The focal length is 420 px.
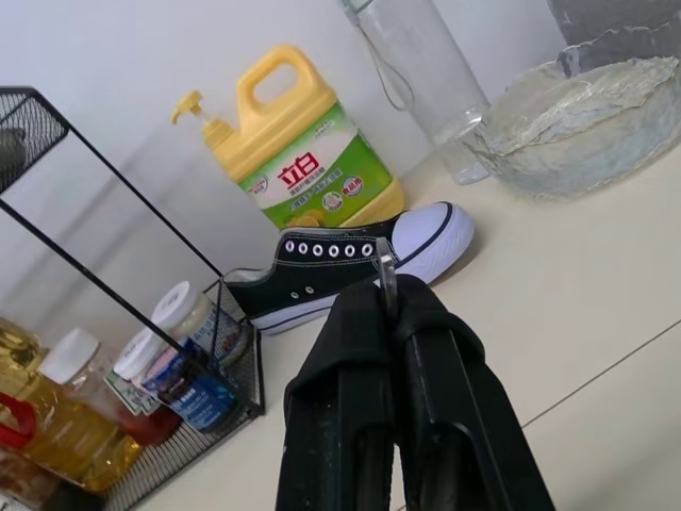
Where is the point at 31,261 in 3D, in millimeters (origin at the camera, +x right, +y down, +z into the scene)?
(-418, 8, 565)

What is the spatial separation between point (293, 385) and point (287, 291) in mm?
377

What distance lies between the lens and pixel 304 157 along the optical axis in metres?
0.455

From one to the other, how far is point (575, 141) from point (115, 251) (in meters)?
0.554

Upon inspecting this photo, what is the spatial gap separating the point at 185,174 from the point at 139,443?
328 mm

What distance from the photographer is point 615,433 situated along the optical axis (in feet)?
0.646

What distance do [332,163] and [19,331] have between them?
0.384m

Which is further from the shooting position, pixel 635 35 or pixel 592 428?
pixel 635 35

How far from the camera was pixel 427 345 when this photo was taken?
0.068 metres

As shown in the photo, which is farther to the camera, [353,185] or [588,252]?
[353,185]

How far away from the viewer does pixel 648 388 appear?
202mm

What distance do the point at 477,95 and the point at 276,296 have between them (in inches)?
11.63

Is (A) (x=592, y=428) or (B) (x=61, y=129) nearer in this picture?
(A) (x=592, y=428)

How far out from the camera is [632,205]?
29.2cm

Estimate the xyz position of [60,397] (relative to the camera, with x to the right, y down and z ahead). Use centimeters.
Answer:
(-29.4, 15.0, 43.9)

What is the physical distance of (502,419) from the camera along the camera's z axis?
61 mm

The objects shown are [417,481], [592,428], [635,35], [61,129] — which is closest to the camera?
[417,481]

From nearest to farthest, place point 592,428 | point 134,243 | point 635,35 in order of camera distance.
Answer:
point 592,428 < point 635,35 < point 134,243

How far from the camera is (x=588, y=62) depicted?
384 mm

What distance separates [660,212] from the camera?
0.273 meters

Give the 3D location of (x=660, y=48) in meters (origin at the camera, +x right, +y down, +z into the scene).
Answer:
(0.241, -0.155, 0.313)

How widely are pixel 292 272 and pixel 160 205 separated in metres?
0.244

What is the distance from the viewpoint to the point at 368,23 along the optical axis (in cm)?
38.2
